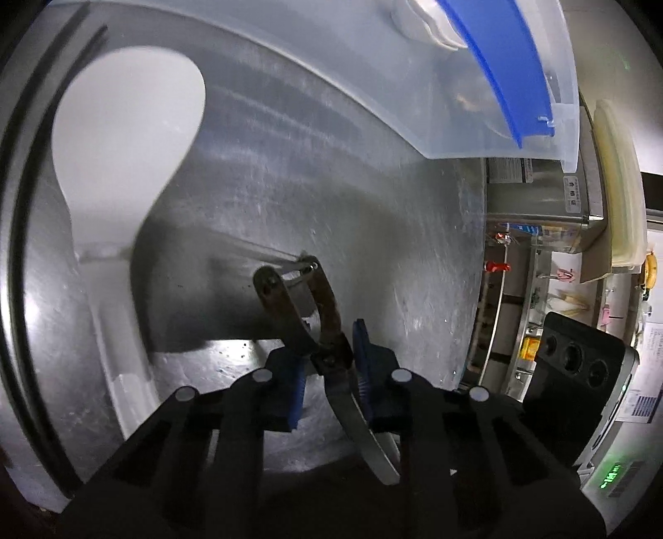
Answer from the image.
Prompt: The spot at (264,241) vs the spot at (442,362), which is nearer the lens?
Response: spot at (264,241)

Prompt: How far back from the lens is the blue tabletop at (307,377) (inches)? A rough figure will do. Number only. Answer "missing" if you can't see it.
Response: missing

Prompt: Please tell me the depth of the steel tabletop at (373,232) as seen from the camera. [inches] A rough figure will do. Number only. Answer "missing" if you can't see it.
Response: 8

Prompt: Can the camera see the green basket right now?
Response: no

